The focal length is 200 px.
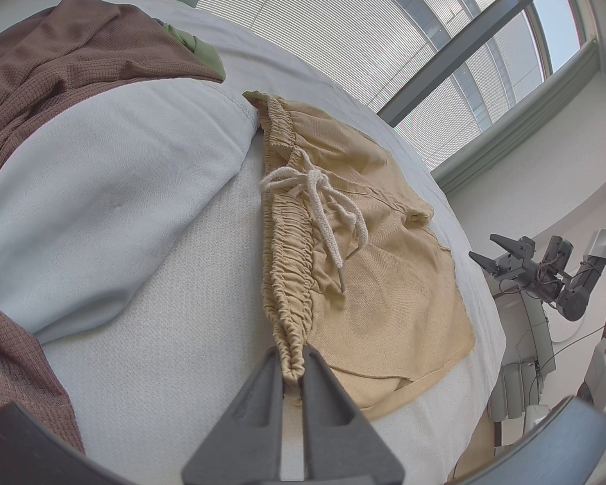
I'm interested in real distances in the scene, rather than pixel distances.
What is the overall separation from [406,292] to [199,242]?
0.733 ft

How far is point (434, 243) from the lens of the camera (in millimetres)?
379

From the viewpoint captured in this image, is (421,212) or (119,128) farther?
(421,212)

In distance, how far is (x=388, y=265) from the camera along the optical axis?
224 millimetres

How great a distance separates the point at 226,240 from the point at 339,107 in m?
0.547

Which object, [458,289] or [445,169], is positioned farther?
[445,169]

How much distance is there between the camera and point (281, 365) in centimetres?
7.1

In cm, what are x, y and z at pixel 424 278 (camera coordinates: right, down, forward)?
(18.2, 5.3, 27.6)

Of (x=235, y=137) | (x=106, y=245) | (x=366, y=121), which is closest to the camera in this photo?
(x=106, y=245)

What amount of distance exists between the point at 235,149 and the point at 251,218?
0.059 metres

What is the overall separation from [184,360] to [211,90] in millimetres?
201

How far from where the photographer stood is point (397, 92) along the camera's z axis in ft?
3.680

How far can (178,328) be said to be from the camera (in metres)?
0.088

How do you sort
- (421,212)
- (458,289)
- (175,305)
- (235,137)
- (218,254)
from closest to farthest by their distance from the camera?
1. (175,305)
2. (218,254)
3. (235,137)
4. (421,212)
5. (458,289)

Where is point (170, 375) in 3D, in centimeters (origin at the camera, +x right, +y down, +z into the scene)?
(-6.3, 6.5, 7.4)

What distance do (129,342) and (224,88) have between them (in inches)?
8.57

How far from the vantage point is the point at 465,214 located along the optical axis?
164.0 centimetres

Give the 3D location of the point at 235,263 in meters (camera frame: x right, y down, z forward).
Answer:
(-0.044, 0.014, 0.128)

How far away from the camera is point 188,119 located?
0.112 metres

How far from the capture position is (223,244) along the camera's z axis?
0.129 meters

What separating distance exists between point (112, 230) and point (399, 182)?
16.85 inches

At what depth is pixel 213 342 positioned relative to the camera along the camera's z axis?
0.096 meters

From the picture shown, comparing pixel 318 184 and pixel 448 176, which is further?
pixel 448 176
